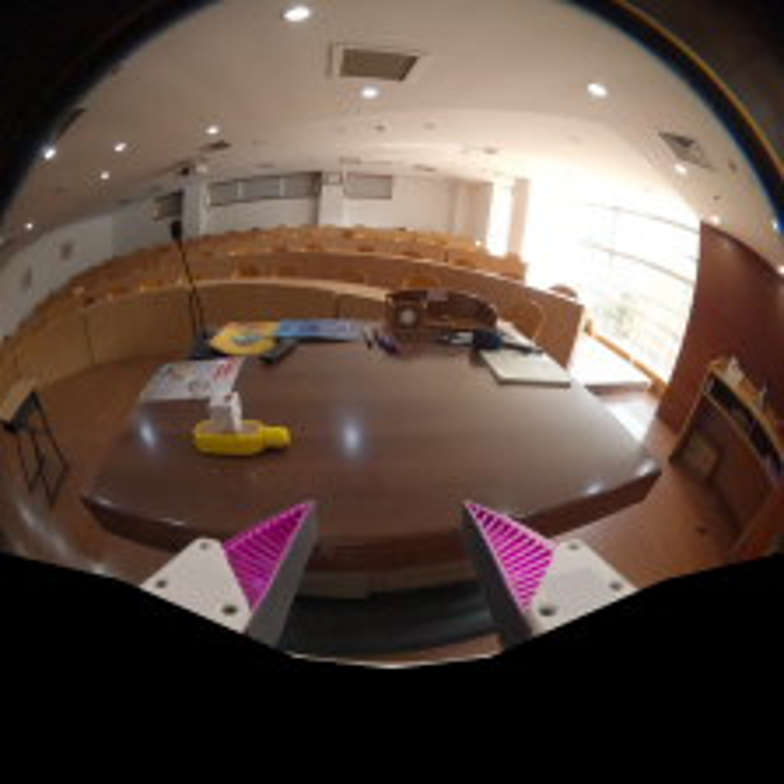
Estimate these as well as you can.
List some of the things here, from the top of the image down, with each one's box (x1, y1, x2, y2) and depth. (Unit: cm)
1. black microphone stand: [172, 220, 220, 360], 78.4 cm
2. wooden chair: [402, 273, 441, 290], 293.8 cm
3. brown wooden radio: [385, 290, 497, 332], 101.7 cm
4. wooden chair: [500, 301, 546, 340], 235.6 cm
5. blue book: [273, 318, 360, 340], 101.4 cm
6. yellow book: [210, 322, 280, 357], 90.3 cm
7. black remote control: [259, 340, 298, 364], 83.5 cm
8. white notebook: [480, 350, 570, 388], 87.5 cm
9. white box: [210, 392, 242, 434], 45.2 cm
10. yellow bottle: [192, 420, 290, 455], 47.4 cm

